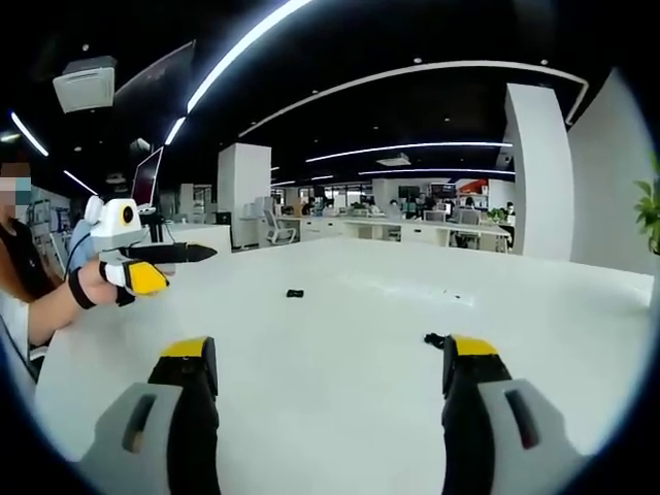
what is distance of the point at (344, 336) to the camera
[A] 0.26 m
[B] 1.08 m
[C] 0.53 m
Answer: A
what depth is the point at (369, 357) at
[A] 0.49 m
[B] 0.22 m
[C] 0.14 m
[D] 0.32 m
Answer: B
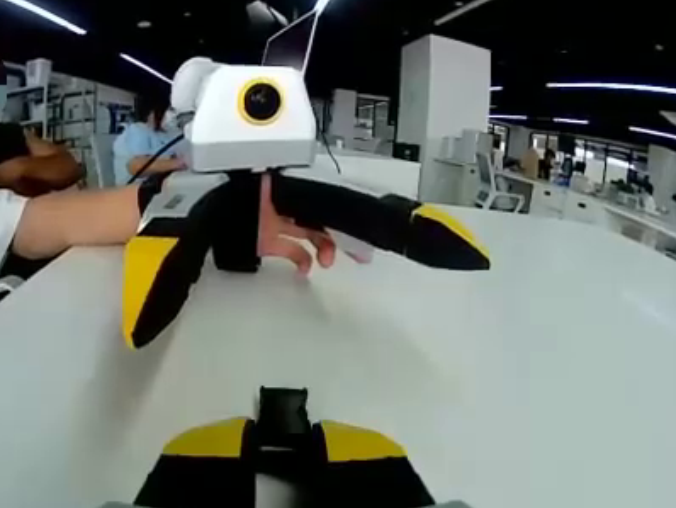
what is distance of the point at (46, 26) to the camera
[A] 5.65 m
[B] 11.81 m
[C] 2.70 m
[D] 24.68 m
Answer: C
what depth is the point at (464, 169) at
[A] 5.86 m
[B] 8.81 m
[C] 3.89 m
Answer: C
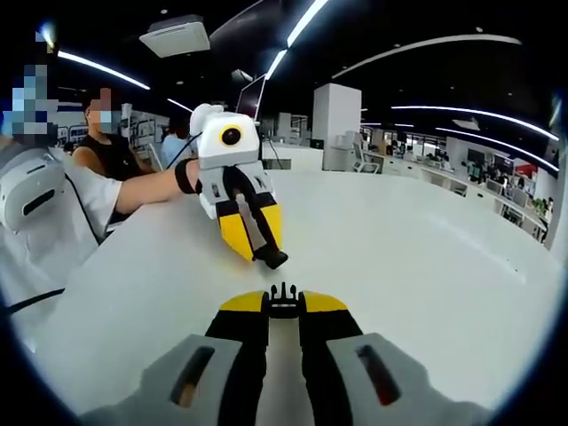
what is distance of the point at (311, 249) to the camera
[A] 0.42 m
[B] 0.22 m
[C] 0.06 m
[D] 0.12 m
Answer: B
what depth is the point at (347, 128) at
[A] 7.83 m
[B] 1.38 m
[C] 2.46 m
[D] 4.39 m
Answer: D
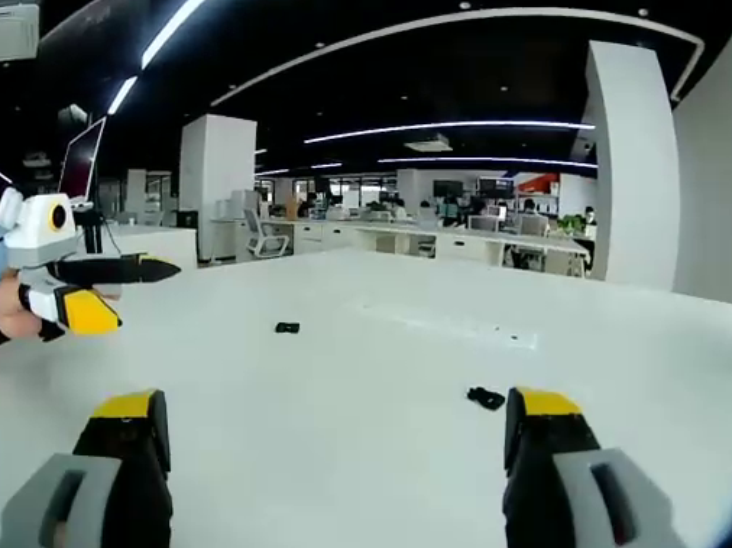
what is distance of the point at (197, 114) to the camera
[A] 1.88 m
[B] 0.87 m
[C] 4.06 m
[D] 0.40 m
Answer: C
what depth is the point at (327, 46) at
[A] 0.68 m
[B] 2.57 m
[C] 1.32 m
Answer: B
